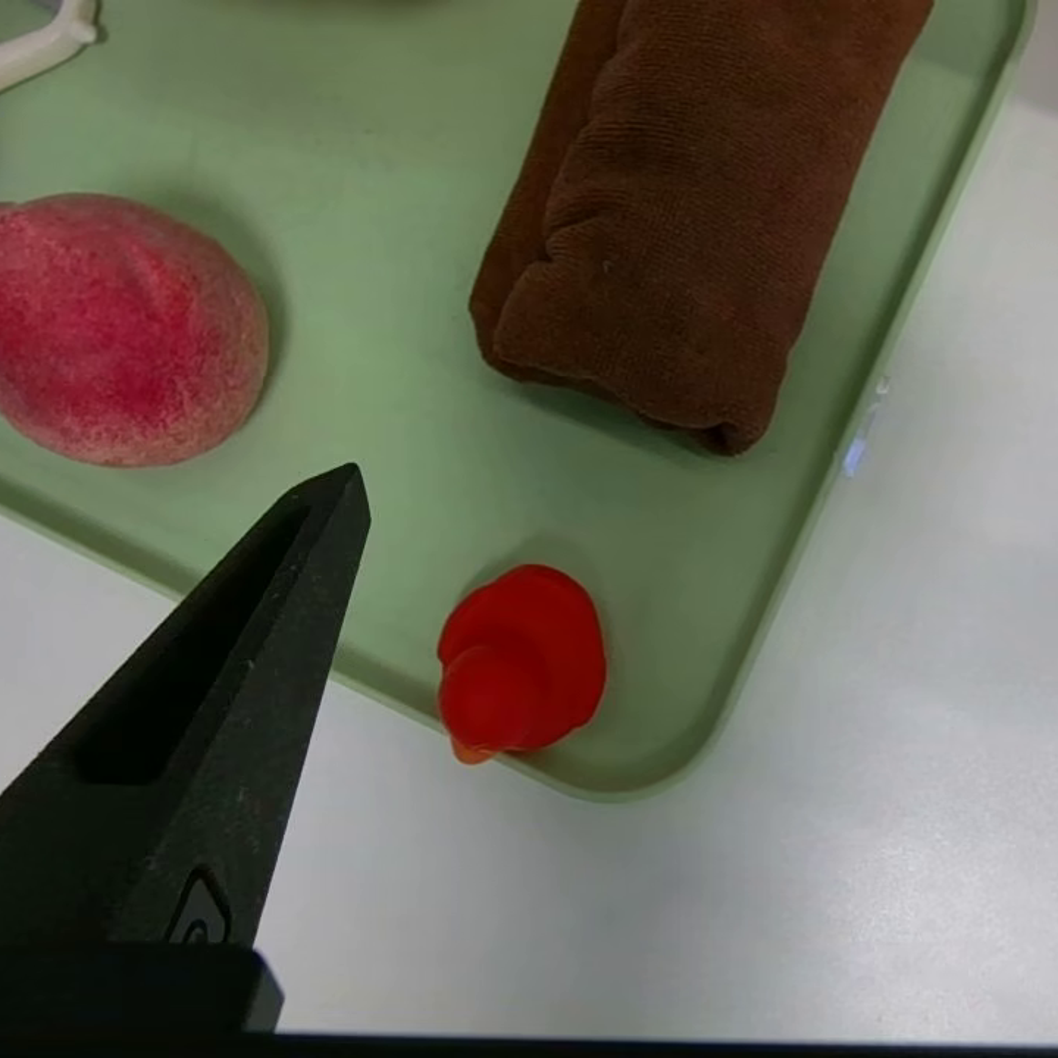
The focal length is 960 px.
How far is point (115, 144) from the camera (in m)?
0.30
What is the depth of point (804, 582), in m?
0.27
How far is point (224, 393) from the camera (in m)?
0.26
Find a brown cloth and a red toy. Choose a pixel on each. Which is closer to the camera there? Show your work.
Brown cloth: at (714, 105), depth ≈ 21.3 cm
Red toy: at (517, 648), depth ≈ 24.7 cm
Compare the depths: 21.3 < 24.7
Closer to the camera: brown cloth
